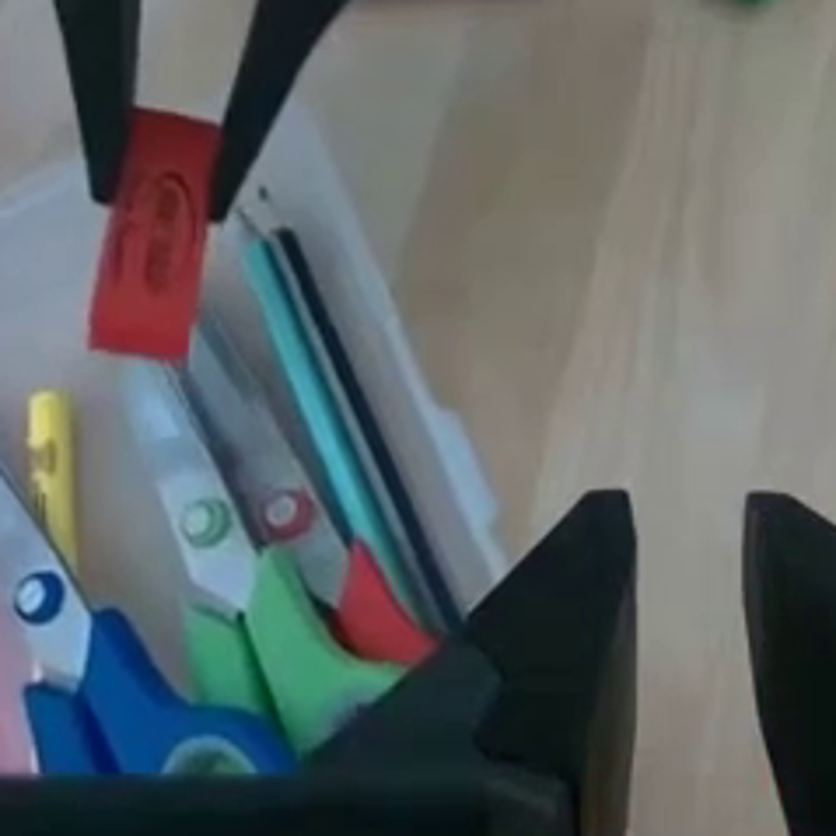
Q: how wide is the orange eraser near (155, 218), more than 4 cm? Answer in JSON.
A: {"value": false}
Q: What would a ruler say the orange eraser near (155, 218) is, lengthwise, in centimeters? Answer in JSON.
A: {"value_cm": 5.0}
Q: Looking at this photo, what's the depth of the blue scissors near (117, 725), in centimeters? Answer in JSON.
A: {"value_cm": 21.3}
